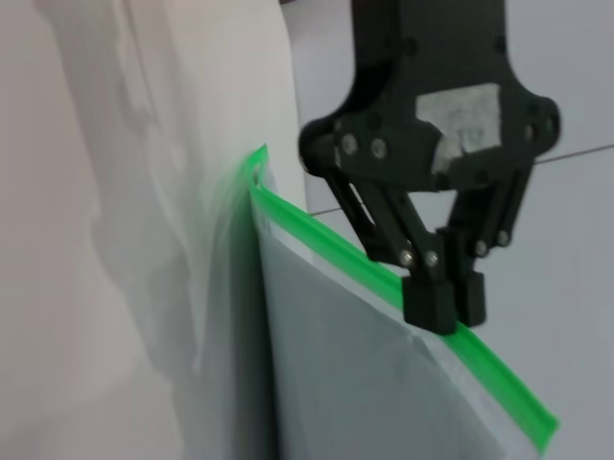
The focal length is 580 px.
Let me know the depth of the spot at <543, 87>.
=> approx. 21.5 in
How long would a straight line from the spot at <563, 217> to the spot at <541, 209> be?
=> approx. 0.7 in
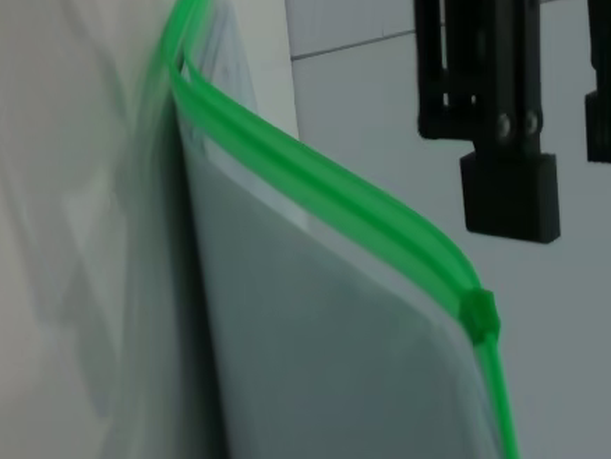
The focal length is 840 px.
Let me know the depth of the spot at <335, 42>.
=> approx. 21.1 in
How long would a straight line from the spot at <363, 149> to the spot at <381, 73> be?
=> approx. 2.0 in
